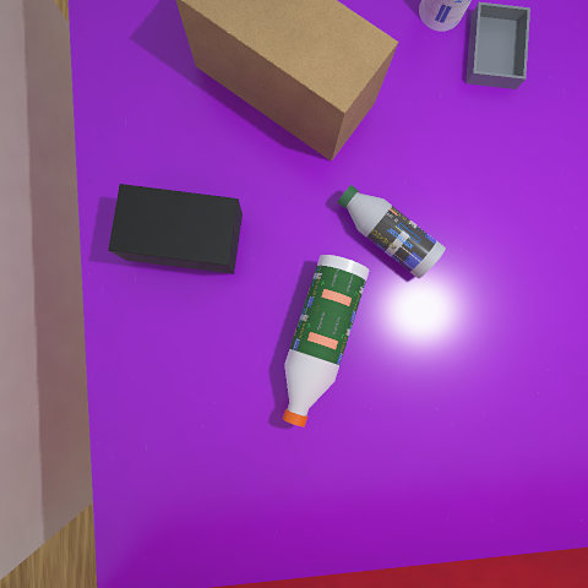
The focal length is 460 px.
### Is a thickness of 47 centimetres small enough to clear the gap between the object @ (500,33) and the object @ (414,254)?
Nope.

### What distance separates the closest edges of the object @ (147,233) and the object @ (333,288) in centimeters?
10

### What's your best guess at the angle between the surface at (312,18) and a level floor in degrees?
0

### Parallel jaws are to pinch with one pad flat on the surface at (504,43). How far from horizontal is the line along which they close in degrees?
90

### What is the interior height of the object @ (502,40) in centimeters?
2

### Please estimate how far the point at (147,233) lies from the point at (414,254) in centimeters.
34

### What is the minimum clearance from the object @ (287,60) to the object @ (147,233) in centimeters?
14

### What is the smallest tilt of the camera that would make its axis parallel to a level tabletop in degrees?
83

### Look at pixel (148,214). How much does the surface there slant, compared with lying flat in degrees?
0

